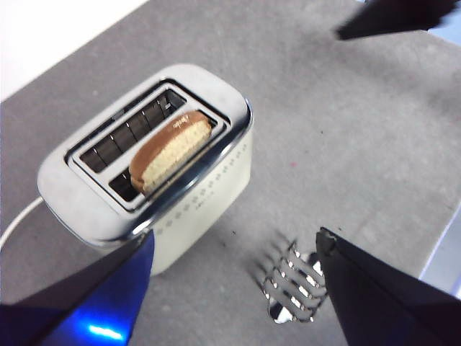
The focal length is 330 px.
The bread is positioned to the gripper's left.
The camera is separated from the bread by 335 millimeters.
